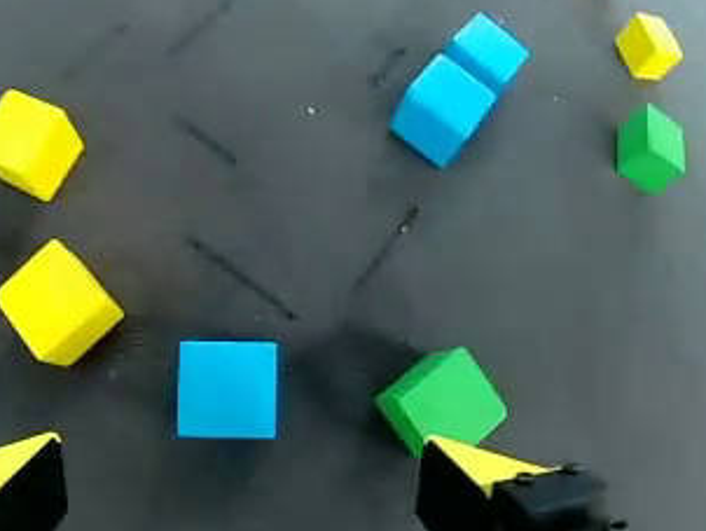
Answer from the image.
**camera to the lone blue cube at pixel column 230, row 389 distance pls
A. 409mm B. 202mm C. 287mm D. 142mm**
D

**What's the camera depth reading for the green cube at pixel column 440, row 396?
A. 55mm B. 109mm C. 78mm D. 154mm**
D

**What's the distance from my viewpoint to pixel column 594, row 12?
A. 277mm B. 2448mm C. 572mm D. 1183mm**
A

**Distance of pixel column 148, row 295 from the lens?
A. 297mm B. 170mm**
B

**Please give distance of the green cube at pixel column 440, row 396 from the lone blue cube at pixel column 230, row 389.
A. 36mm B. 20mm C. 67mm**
C

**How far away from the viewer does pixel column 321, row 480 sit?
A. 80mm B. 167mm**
B

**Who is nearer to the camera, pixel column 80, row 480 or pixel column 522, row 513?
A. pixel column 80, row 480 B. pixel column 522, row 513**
B

